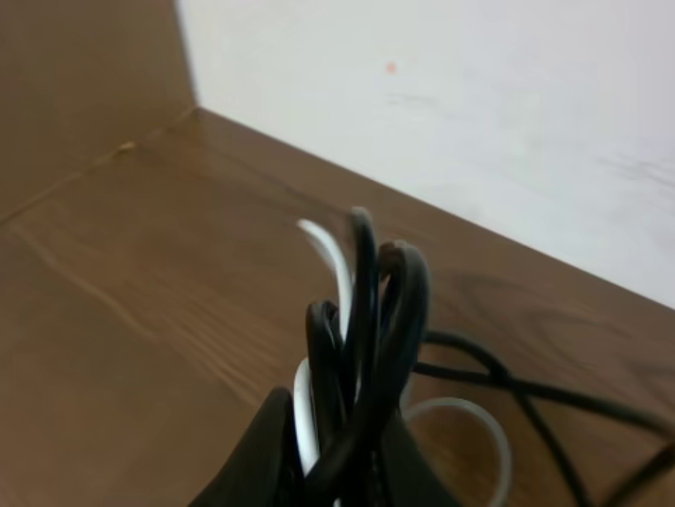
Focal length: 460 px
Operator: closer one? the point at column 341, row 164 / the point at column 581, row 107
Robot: the point at column 581, row 107
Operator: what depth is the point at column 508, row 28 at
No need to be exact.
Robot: about 17in
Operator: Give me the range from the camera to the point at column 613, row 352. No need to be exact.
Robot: about 19in
